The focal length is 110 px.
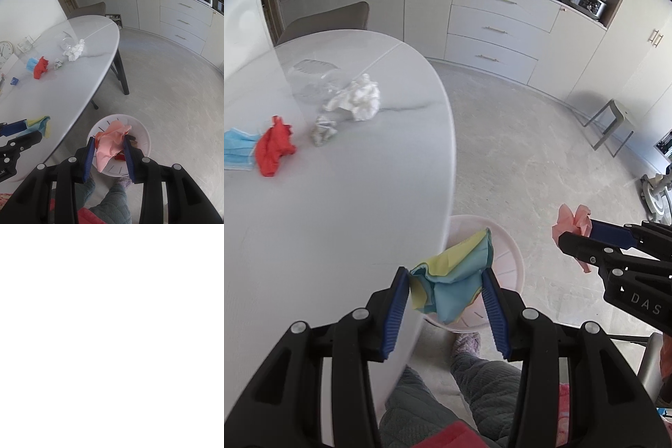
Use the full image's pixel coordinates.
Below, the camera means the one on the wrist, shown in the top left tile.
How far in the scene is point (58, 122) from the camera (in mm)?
214

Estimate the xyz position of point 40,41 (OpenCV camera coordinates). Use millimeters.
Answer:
(-517, -527, 520)

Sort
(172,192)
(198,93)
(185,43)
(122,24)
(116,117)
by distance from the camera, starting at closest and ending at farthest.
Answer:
(172,192)
(116,117)
(198,93)
(185,43)
(122,24)

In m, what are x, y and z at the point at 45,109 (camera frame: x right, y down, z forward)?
(-0.173, -0.008, 0.237)

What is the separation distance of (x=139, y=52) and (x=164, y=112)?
0.905m

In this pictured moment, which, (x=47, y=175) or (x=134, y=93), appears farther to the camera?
(x=134, y=93)

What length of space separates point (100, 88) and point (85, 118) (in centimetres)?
36.7

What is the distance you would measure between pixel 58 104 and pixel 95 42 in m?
0.246

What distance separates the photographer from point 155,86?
103.4 centimetres

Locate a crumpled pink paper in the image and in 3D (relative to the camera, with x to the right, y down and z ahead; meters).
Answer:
[109, 143], at (-0.003, 0.033, 0.109)

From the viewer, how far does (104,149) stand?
0.109 metres

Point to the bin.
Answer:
(143, 136)

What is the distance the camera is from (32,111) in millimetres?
248

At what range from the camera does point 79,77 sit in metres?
0.251

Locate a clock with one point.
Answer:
(1, 54)

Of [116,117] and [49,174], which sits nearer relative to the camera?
[49,174]

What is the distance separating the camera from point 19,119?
9.88 inches

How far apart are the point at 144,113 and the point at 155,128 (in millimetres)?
171

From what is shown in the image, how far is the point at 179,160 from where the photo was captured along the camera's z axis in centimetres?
72.3

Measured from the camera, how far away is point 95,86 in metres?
0.231
